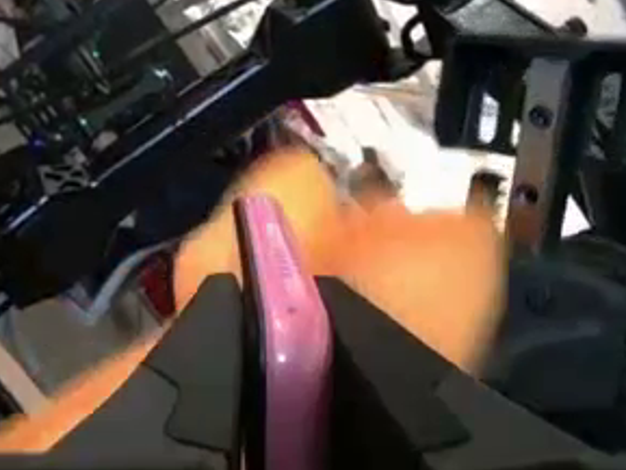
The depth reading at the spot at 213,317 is 9 cm.
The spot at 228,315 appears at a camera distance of 9 cm.
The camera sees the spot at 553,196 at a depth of 18 cm.
